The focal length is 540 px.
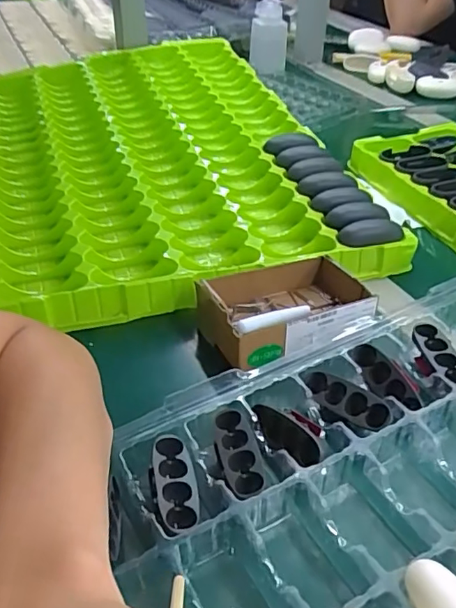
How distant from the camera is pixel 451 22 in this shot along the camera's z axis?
4.433 feet

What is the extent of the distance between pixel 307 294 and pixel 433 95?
62.1cm

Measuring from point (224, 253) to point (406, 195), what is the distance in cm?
24.6

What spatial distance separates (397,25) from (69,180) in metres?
1.035

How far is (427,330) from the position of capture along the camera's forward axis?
0.411m

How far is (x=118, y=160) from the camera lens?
624 mm

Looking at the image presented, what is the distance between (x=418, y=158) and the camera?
67.0cm

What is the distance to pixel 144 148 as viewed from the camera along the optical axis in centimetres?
66.5

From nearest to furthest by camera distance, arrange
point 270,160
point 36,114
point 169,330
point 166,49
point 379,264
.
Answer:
1. point 169,330
2. point 379,264
3. point 270,160
4. point 36,114
5. point 166,49

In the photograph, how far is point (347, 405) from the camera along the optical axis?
1.151ft

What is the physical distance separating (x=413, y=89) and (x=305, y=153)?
0.439m

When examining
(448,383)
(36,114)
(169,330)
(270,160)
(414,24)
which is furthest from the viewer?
(414,24)

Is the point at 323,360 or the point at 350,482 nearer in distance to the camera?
the point at 350,482

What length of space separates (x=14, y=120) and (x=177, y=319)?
447 millimetres

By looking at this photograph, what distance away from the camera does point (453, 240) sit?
22.20 inches

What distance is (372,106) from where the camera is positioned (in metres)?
0.870

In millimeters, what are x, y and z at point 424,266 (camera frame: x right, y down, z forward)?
(216, -41, 601)

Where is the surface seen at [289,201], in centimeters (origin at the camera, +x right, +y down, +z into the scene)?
(6.4, -10.5, 56.9)

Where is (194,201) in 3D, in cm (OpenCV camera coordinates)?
(-3.6, -10.7, 58.1)

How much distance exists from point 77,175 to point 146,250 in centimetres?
16.9

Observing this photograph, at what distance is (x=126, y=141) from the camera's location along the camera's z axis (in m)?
0.651

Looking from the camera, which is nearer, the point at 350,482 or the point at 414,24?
the point at 350,482

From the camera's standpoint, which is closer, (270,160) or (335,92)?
(270,160)
